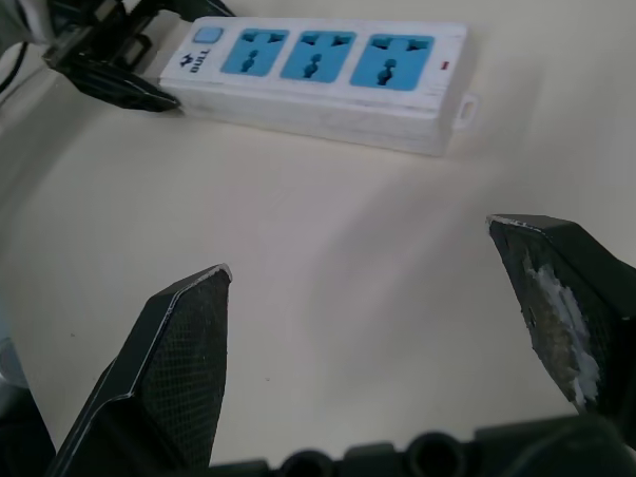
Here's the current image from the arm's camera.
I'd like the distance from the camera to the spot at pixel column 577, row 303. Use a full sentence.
The camera is separated from the spot at pixel column 577, row 303 by 6.7 centimetres.
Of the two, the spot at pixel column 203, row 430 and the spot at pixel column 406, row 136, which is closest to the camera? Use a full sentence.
Checking the spot at pixel column 203, row 430 against the spot at pixel column 406, row 136, the one with less depth is the spot at pixel column 203, row 430.
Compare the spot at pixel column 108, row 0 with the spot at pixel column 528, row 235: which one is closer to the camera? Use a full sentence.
Of the spot at pixel column 108, row 0 and the spot at pixel column 528, row 235, the shallower in depth is the spot at pixel column 528, row 235.
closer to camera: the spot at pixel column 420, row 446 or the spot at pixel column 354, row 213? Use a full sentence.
Of the spot at pixel column 420, row 446 and the spot at pixel column 354, row 213, the one in front from the camera's view is the spot at pixel column 420, row 446.
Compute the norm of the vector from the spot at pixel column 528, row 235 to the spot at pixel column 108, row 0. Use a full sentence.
Taking depth into account, the spot at pixel column 528, row 235 and the spot at pixel column 108, row 0 are 31.3 centimetres apart.
